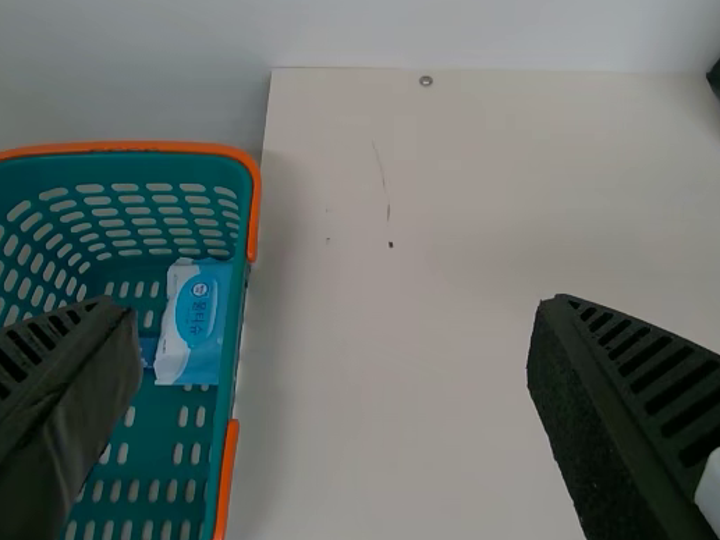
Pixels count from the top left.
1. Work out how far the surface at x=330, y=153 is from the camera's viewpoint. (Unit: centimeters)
Estimated at 55.0 centimeters.
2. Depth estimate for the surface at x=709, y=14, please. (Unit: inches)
20.9 inches, roughly.
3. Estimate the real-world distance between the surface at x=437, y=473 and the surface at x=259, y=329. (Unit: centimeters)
About 18.8 centimeters.
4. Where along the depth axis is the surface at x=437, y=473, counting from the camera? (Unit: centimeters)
It's 41.5 centimeters away.
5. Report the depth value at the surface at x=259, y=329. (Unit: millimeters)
Maybe 470 millimeters.
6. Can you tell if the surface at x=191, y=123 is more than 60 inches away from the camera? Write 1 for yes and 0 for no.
0
